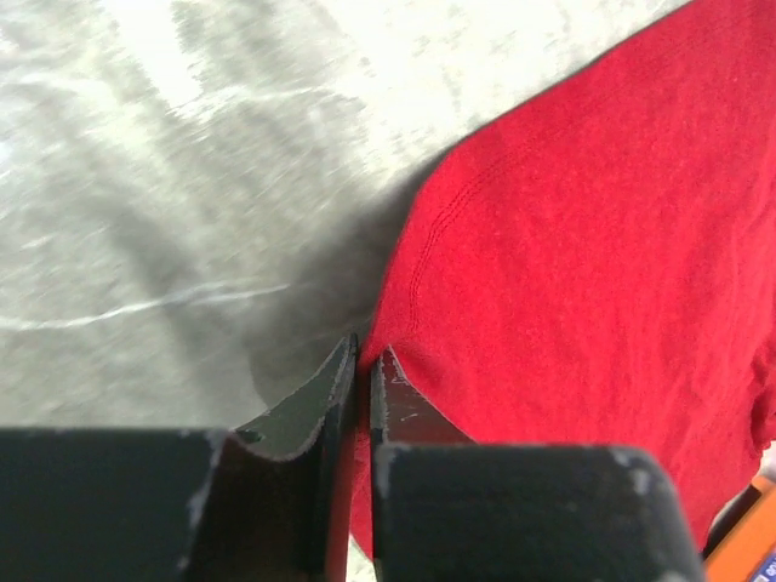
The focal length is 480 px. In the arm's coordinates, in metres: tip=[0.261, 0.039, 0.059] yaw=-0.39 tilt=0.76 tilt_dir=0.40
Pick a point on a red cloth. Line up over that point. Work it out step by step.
Red cloth: at (577, 291)
Where the gripper would land: (300, 298)
Gap right in the image ≈ 0.169 m
Gap up in the image ≈ -0.027 m
Image right, in the arm's axes = (cos(yaw), sin(yaw)) = (cos(-0.39), sin(-0.39)) = (0.925, -0.380)
Image up, in the arm's axes = (-sin(yaw), cos(yaw)) = (0.380, 0.925)
Move = gap right · image right + gap up · image up = 0.169 · (0.925, -0.380) + (-0.027) · (0.380, 0.925) = (0.146, -0.089) m
Goal = tip + move = (0.261, 0.039) + (0.146, -0.089) = (0.407, -0.050) m
Distance to move = √(0.146² + (-0.089)²) = 0.171 m
Lined up before moving (within 0.02 m)? 0.171 ≥ 0.02, so no
